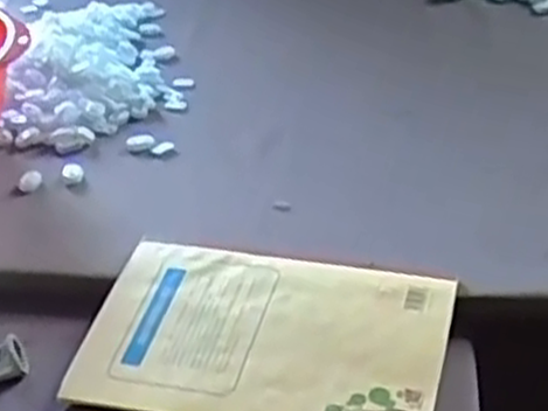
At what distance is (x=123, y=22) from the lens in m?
1.016

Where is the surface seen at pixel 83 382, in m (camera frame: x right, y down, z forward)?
(-0.110, 0.102, 0.529)

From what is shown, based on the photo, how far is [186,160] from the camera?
770mm

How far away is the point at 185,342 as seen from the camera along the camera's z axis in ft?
1.802

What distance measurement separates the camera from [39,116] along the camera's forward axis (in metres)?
0.802

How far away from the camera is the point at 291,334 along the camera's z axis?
54.3 cm

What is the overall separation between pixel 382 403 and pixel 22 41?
432 mm

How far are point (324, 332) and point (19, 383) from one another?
185 millimetres

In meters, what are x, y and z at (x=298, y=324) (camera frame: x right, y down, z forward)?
(0.014, 0.070, 0.549)

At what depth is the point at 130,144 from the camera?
30.22 inches

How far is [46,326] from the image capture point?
0.599m

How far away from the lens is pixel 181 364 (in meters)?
0.536

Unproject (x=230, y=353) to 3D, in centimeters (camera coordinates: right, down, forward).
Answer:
(-2.5, 8.6, 53.7)

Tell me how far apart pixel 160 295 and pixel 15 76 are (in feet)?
1.159

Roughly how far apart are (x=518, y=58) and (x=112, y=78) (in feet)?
1.321

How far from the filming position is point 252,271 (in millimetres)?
592
